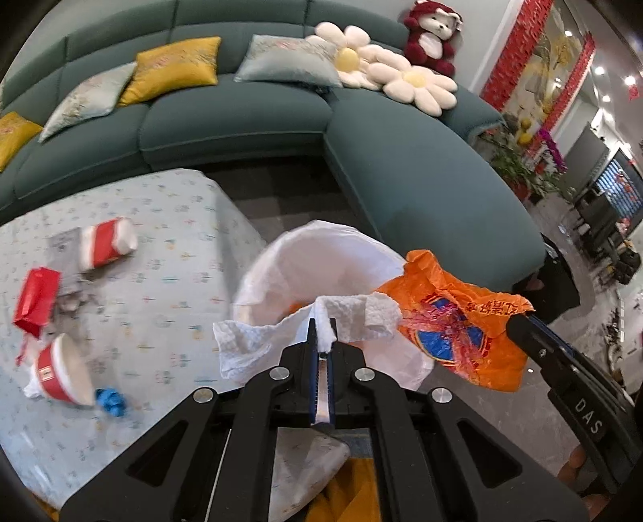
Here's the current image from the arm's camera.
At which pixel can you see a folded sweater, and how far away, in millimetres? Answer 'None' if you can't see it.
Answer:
None
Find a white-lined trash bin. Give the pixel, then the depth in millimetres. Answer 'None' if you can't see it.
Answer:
column 281, row 264, 314 millimeters
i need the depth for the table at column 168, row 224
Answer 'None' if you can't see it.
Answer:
approx. 321 millimeters
